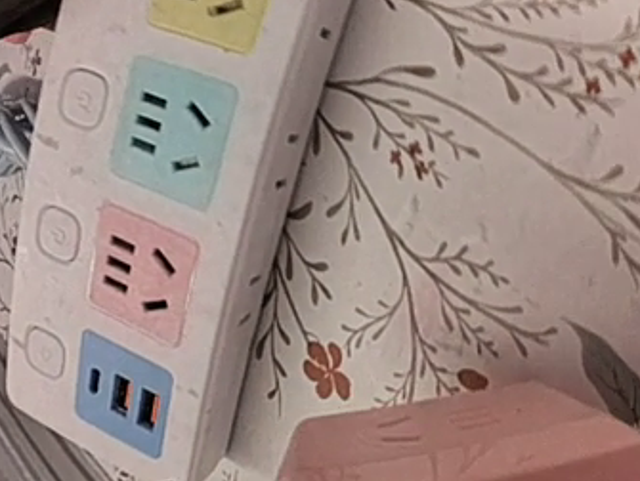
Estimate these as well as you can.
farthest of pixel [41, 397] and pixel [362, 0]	Pixel [41, 397]
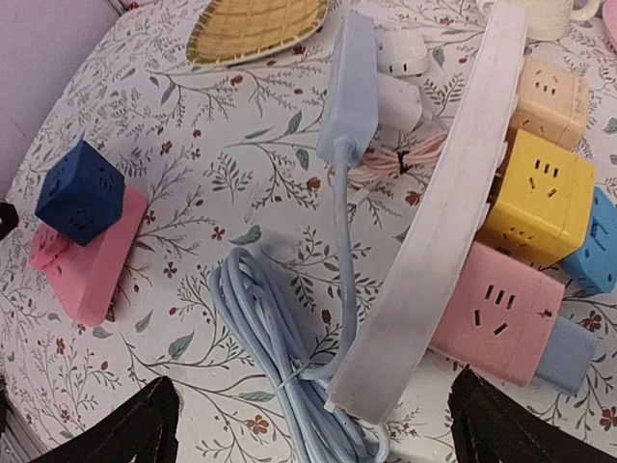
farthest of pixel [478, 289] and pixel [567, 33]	Pixel [567, 33]
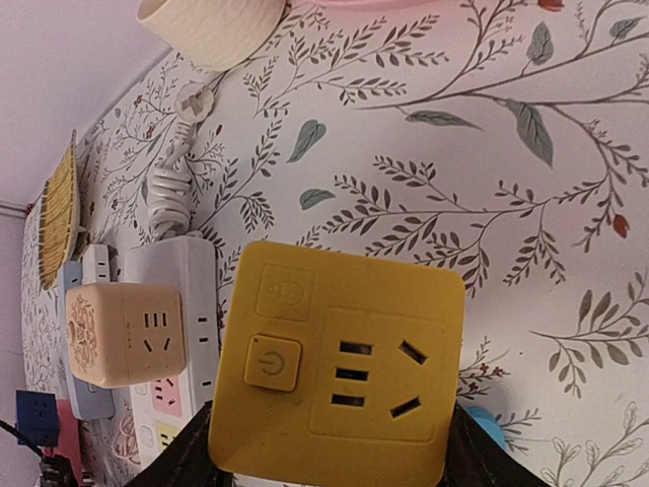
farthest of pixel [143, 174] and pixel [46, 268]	Pixel [46, 268]
